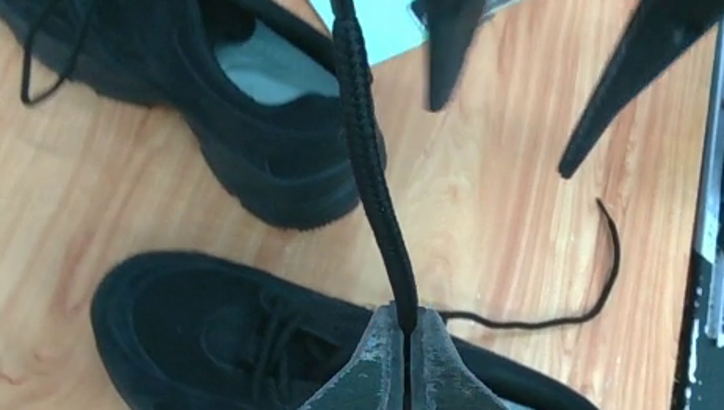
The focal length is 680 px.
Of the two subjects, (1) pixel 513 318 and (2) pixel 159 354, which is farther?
(1) pixel 513 318

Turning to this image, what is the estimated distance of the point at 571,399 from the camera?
0.995 feet

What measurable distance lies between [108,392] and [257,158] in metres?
0.148

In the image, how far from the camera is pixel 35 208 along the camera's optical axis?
0.397 metres

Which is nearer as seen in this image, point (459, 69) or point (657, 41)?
point (657, 41)

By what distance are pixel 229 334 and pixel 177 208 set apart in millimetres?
121

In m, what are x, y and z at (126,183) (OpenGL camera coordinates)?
(-0.137, 0.012, -0.410)

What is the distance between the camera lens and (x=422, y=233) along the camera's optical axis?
42.6 cm

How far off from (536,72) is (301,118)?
0.224 m

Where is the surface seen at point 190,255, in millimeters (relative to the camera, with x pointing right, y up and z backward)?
(-85, -26, -343)

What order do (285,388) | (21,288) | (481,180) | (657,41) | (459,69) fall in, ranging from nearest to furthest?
(657,41) → (459,69) → (285,388) → (21,288) → (481,180)

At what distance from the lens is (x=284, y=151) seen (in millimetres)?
351

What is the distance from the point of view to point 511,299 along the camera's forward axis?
419mm

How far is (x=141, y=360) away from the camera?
1.049 ft

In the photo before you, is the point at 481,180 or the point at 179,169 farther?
the point at 481,180

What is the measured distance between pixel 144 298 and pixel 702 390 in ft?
1.121

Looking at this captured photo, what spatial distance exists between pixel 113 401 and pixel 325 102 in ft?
0.639

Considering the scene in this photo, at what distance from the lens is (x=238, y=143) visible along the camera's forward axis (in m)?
0.360

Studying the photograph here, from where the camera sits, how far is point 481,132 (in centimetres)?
46.1

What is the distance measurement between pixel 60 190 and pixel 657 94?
41.2cm

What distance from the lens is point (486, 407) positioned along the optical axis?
0.089 meters

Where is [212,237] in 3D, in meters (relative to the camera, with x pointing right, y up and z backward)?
(-0.087, -0.019, -0.406)

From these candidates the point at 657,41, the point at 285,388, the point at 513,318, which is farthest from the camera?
the point at 513,318
